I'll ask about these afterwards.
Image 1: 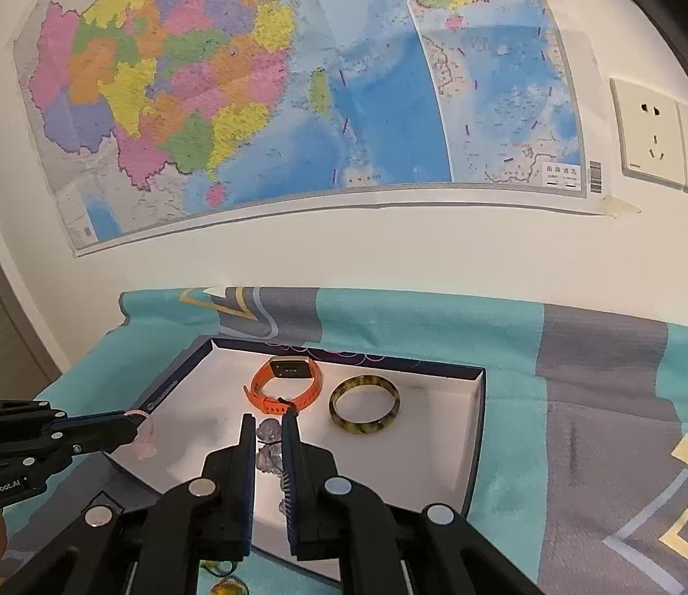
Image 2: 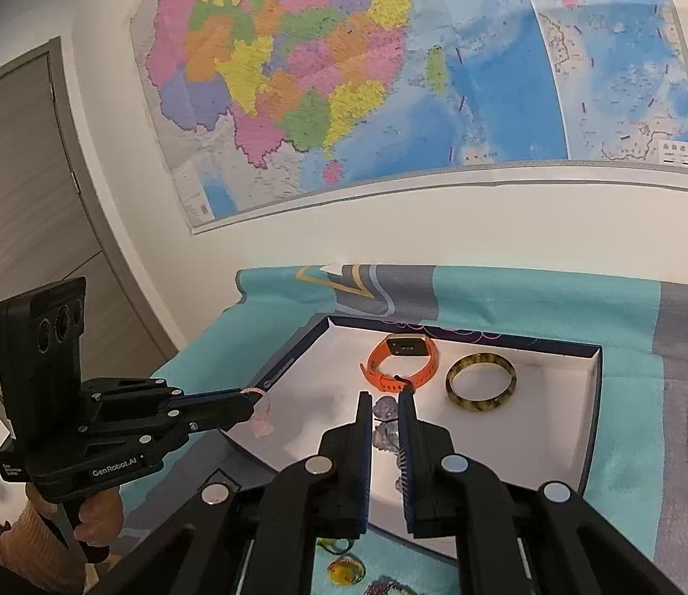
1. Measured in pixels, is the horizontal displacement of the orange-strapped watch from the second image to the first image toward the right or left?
left
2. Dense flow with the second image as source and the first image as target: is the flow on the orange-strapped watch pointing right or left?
left
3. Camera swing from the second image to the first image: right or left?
right
